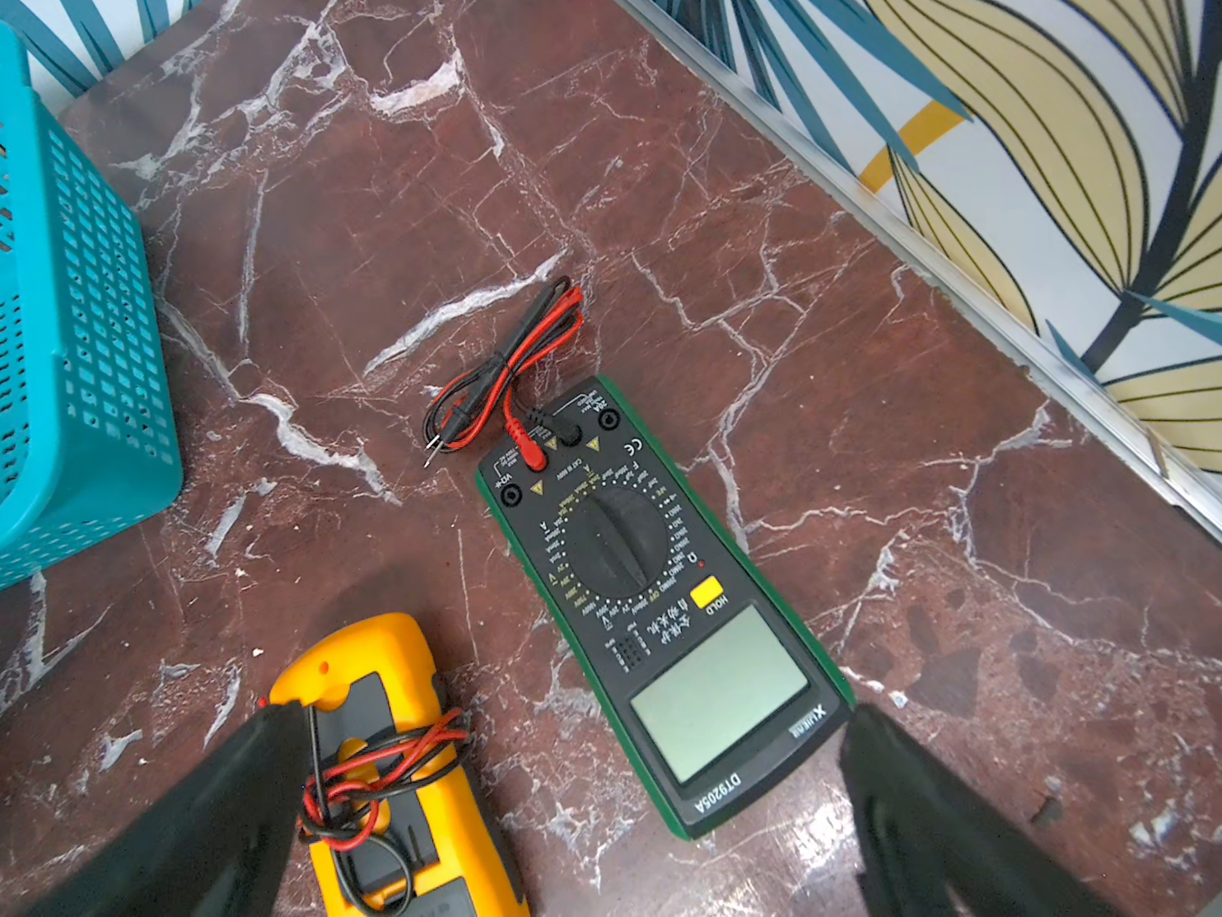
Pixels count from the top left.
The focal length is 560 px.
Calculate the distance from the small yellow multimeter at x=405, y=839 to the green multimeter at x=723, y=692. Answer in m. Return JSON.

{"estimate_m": 0.136}

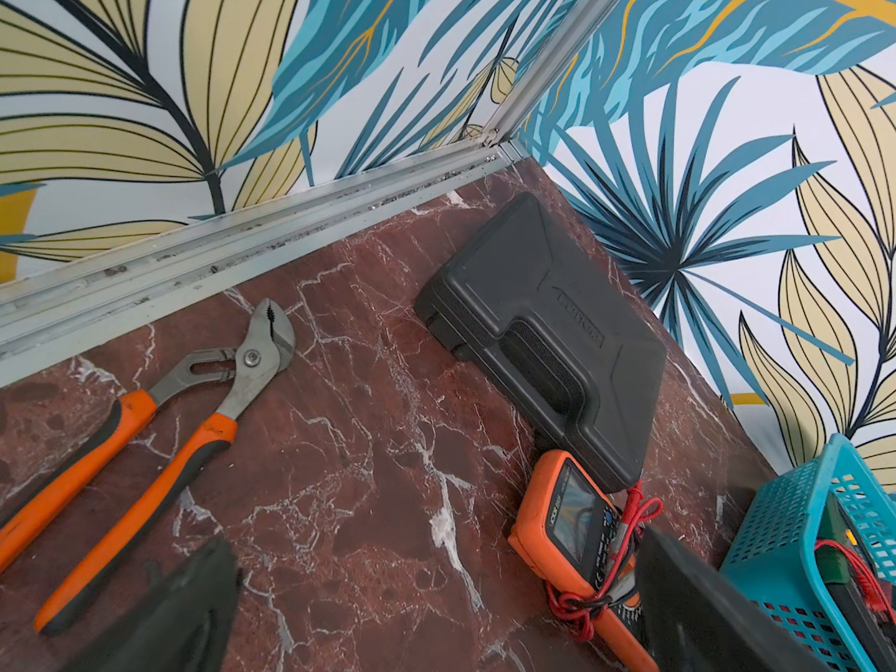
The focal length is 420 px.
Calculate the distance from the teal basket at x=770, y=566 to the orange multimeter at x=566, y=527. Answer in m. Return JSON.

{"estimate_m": 0.235}

